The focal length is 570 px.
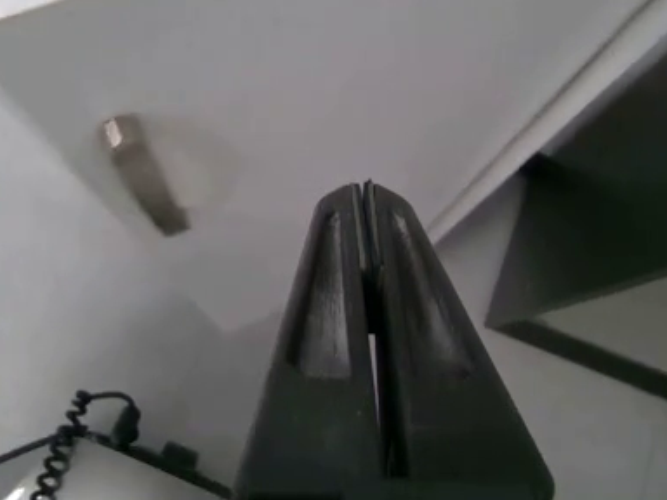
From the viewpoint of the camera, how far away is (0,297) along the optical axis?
939 mm

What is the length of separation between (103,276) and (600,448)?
881 mm

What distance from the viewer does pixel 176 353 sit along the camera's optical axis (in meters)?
0.938

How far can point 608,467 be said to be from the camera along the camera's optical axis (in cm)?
95.5

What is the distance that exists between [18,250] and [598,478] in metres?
1.047

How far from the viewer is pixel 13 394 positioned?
920 millimetres

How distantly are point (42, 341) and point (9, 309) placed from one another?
79 mm

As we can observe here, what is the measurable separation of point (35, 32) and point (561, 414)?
3.171 ft

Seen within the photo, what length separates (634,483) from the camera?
95.8 centimetres

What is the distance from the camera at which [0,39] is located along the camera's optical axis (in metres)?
0.195

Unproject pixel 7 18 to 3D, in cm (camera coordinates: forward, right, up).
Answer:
(18.8, -11.2, 8.0)

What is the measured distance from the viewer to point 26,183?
3.176ft

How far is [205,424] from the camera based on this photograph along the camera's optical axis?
3.045 feet

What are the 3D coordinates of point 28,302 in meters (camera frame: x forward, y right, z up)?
(0.940, -0.514, -0.088)

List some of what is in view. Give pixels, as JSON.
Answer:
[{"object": "handle", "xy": [146, 176]}]
